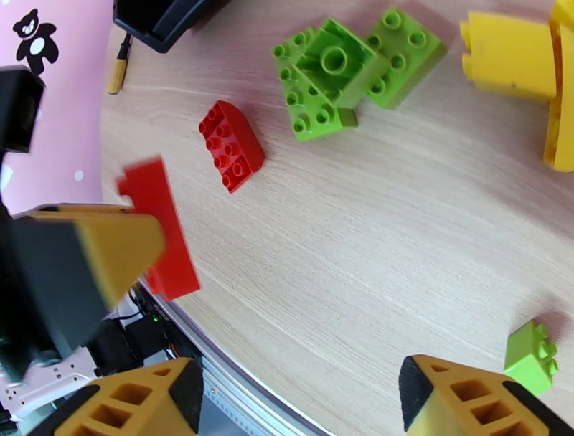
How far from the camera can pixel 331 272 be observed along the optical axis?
20.2 centimetres

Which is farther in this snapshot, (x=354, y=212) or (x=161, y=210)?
(x=354, y=212)

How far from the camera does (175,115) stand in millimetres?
271

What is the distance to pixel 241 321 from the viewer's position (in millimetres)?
289

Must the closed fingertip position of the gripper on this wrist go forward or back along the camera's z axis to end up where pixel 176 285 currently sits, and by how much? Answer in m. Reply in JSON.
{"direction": "forward", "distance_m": 0.041}

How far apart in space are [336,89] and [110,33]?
0.51 m

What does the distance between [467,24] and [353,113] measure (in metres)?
0.09

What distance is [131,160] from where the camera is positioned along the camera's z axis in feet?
1.21

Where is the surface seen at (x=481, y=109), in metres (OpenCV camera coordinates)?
(0.090, -0.057, 0.117)

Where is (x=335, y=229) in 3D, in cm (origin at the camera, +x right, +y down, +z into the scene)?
(2.4, 0.2, 19.1)

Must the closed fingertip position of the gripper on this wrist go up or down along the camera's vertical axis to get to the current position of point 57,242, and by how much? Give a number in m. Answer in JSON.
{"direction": "up", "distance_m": 0.043}

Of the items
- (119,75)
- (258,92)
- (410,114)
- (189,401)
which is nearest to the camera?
(189,401)

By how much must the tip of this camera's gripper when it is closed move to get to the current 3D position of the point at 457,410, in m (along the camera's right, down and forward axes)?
(0.036, -0.004, -0.036)

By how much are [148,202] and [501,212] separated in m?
0.17

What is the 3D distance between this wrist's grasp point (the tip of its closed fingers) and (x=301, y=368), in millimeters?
181

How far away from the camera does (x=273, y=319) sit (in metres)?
0.25

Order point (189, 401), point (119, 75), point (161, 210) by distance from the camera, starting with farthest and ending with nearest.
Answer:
point (119, 75), point (161, 210), point (189, 401)

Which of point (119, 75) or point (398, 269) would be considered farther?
point (119, 75)

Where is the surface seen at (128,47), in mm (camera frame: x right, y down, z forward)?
(-237, -250, 310)

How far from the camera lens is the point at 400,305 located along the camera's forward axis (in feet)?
0.57

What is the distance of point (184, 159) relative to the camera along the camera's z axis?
0.28 meters

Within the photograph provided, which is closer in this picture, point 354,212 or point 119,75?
point 354,212

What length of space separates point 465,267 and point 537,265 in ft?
0.14

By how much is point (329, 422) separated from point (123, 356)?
293 mm

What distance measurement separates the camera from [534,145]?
0.10 metres

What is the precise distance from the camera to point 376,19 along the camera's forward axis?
134mm

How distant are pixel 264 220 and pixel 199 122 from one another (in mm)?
111
